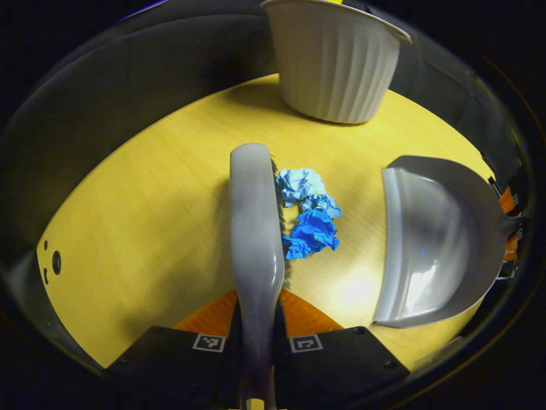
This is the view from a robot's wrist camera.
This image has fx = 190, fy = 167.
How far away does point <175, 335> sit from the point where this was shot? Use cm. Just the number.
5.9
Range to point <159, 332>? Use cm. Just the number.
5.8
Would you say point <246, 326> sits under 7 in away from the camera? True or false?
true
